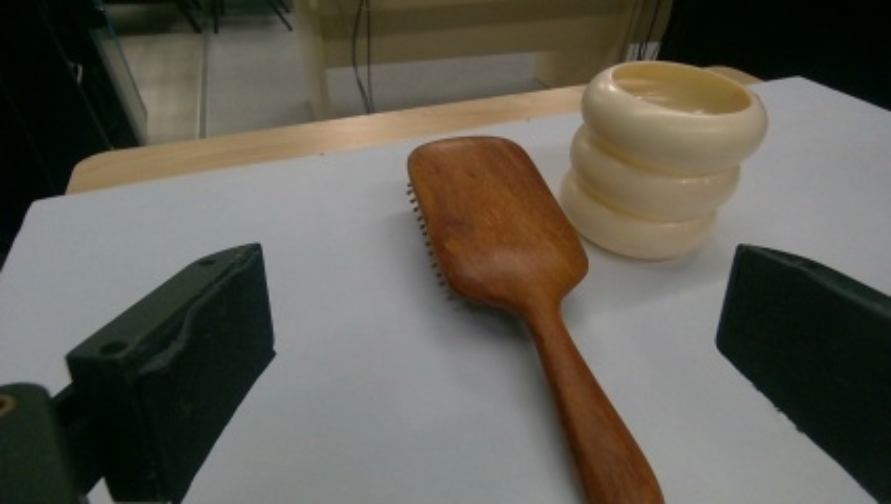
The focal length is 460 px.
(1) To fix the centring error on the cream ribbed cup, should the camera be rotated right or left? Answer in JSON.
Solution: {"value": "right"}
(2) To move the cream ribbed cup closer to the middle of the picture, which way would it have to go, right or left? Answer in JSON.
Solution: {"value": "left"}
